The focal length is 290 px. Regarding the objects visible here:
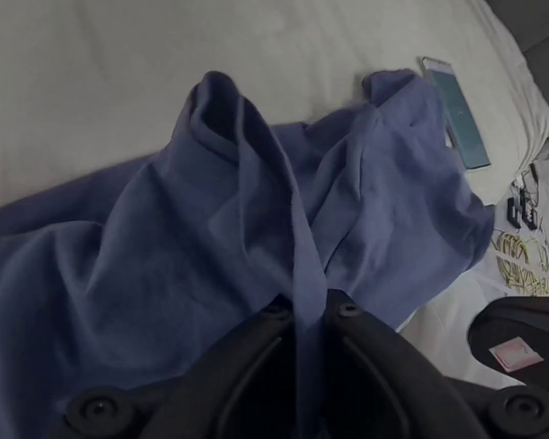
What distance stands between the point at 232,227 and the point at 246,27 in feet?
0.570

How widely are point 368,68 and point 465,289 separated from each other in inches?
10.40

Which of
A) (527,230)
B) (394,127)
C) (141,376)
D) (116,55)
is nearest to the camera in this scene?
(141,376)

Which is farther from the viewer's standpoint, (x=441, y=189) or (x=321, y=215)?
(x=441, y=189)

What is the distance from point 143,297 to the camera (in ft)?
0.445

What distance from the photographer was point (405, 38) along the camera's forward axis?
295mm

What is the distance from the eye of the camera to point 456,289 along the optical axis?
26.9 centimetres

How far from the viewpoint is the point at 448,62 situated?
329mm

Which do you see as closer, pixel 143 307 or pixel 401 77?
pixel 143 307

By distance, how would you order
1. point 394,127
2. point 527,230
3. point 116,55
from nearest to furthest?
point 116,55, point 394,127, point 527,230

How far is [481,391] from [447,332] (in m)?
0.250

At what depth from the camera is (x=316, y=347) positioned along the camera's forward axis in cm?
9.0

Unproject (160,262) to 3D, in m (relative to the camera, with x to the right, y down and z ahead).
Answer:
(-0.057, 0.022, 0.139)

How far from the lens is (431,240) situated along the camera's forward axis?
0.201 m

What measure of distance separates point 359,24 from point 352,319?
30.9cm

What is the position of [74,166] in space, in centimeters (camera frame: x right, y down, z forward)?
(-11.5, -2.5, 14.1)

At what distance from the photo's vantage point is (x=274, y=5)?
8.51 inches

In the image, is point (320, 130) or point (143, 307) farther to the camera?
point (320, 130)

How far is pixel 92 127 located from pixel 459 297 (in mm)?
357

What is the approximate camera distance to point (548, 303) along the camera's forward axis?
8.8 cm

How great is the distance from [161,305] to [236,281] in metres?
0.041

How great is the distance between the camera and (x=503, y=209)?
1148 mm

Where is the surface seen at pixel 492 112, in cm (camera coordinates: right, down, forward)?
(35.4, -16.5, 36.1)
